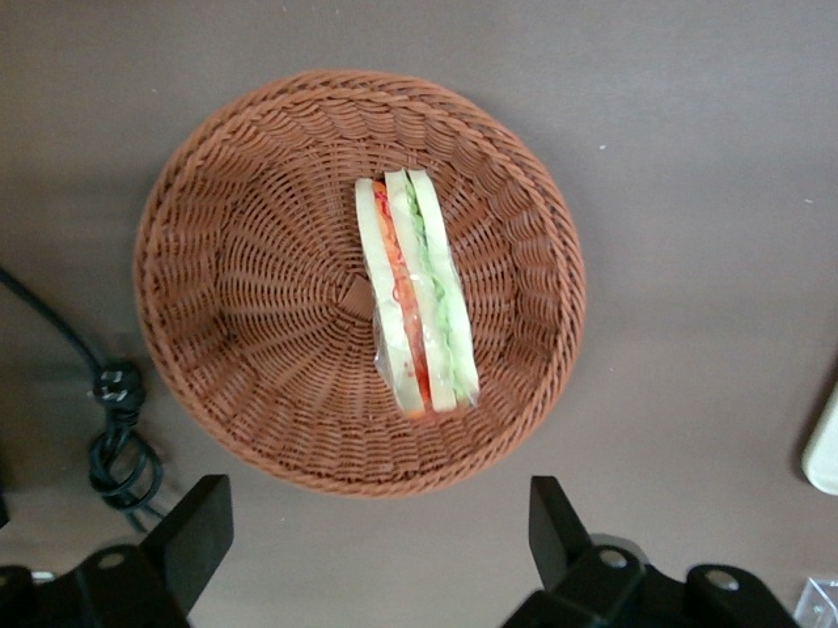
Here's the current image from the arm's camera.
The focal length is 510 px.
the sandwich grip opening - 4.8 centimeters.
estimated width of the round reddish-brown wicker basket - 28.4 centimeters.
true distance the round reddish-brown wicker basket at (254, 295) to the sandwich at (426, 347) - 16.0 centimeters.
